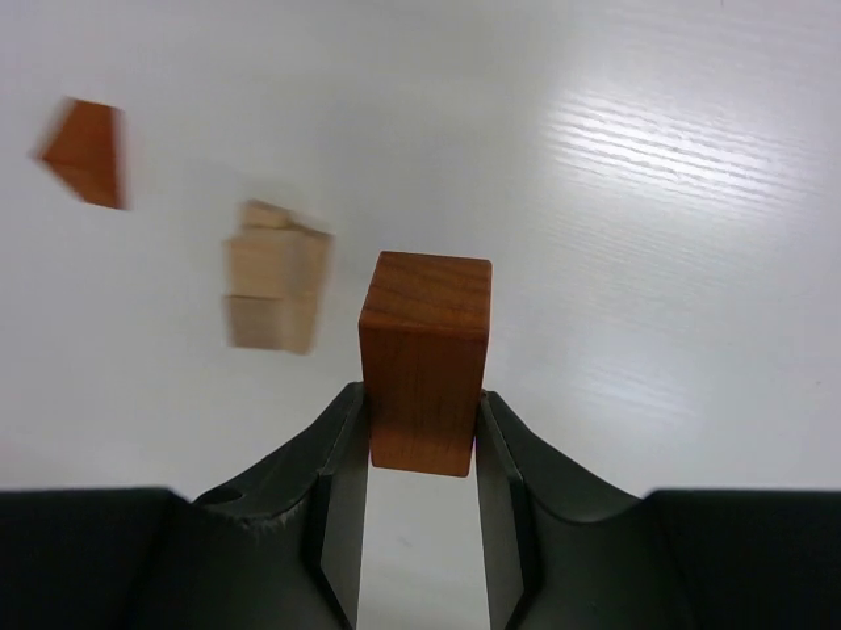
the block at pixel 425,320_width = 2.9 cm
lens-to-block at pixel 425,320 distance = 11.7 cm
